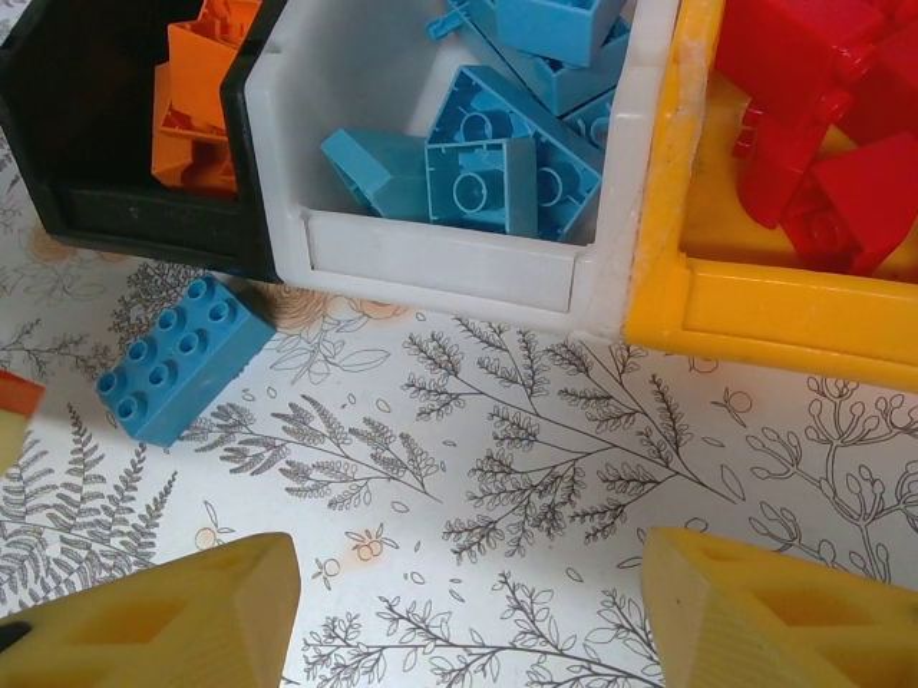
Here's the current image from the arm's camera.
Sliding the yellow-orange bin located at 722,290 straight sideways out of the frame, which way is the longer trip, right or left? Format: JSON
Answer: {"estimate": "left"}
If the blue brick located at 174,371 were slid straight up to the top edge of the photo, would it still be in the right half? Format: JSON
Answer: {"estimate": "no"}
